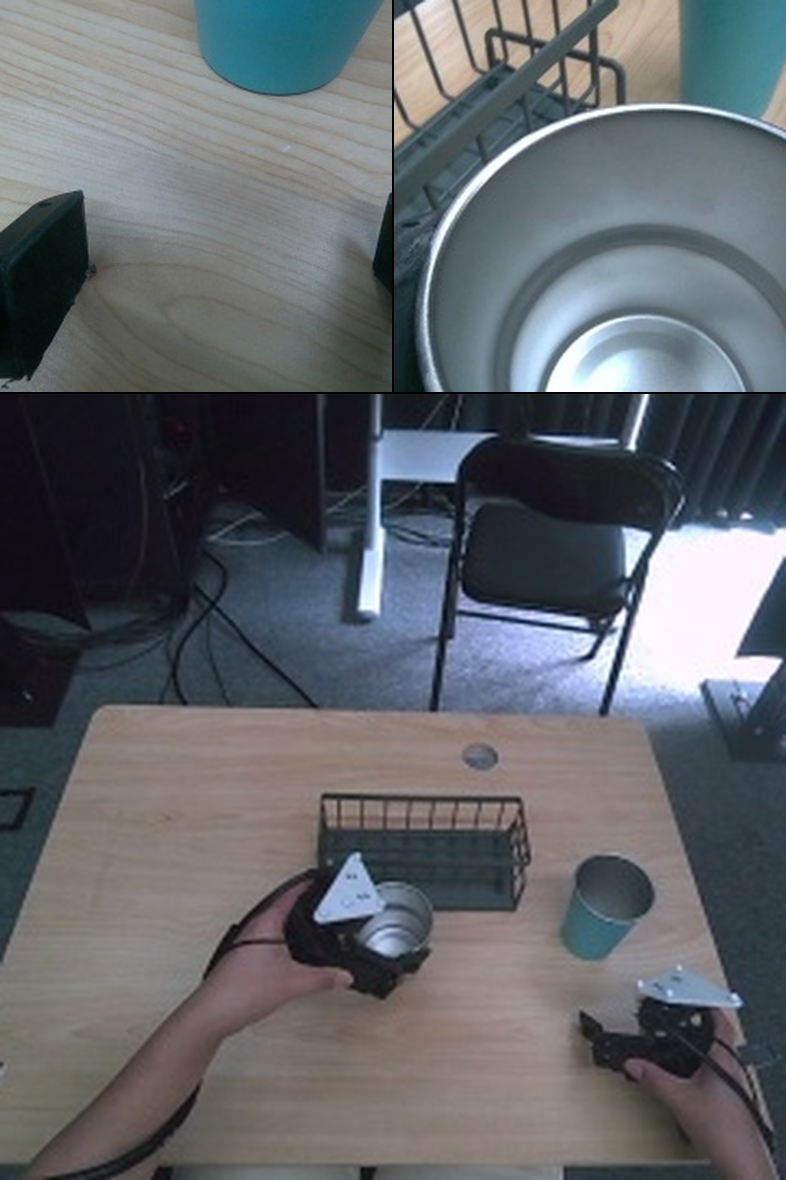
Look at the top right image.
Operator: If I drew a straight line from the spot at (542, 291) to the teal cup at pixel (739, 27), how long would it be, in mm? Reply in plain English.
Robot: My estimate is 210 millimeters.
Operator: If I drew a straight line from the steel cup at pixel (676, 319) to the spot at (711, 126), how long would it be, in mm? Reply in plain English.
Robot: My estimate is 49 millimeters.
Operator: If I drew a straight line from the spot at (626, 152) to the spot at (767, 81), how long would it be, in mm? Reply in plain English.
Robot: My estimate is 222 millimeters.
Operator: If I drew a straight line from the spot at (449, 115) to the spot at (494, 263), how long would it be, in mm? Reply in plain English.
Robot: My estimate is 191 millimeters.
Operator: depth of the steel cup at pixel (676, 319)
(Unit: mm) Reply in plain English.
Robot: Close to 112 millimeters.
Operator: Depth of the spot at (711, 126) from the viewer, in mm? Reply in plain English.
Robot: Close to 88 millimeters.
